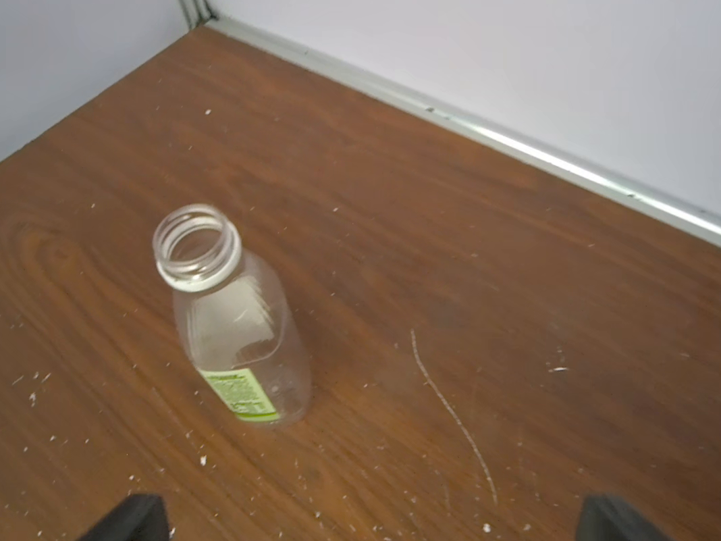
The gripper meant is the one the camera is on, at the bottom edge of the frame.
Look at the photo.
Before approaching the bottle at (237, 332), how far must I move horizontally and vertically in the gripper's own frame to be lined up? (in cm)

6.7 cm to the left, 6.2 cm down

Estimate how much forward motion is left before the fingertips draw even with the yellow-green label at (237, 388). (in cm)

16.5 cm

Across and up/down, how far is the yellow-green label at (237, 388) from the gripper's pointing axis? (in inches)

3.0 in to the left, 4.4 in down

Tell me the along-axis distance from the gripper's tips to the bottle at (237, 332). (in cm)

15.1 cm

